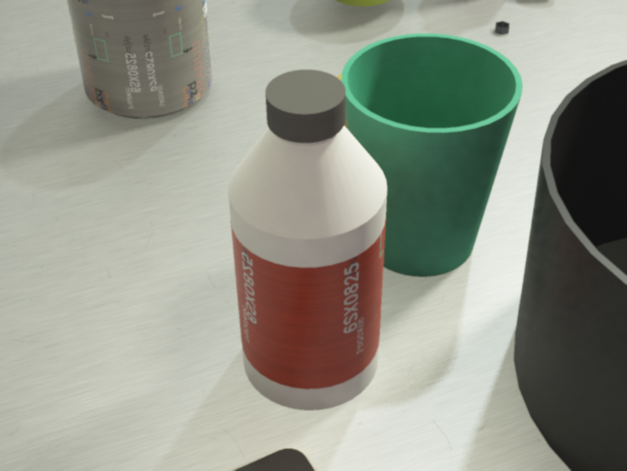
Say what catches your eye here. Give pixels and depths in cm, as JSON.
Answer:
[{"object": "cup", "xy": [432, 160], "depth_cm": 43.8}]

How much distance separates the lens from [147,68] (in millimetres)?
579

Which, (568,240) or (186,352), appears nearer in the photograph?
(568,240)

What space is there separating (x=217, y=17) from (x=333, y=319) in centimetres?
36.6

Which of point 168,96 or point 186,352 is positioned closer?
point 186,352

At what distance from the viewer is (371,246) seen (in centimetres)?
38.8

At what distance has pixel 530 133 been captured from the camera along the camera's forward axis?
59.4cm

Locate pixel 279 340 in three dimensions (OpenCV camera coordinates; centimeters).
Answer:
(-1.4, 4.4, 41.1)

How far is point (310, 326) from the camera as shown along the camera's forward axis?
401 millimetres

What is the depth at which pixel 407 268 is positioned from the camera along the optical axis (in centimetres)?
49.7

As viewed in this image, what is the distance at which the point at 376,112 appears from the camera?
1.640ft

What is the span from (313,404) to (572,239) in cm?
14.4

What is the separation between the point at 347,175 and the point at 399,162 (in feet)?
0.255

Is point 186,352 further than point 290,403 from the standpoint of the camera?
Yes

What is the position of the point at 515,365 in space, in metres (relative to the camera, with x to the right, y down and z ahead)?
(0.094, 0.060, 0.454)

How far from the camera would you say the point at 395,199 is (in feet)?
1.520

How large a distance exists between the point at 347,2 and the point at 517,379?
0.345m

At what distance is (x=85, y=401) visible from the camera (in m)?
0.443
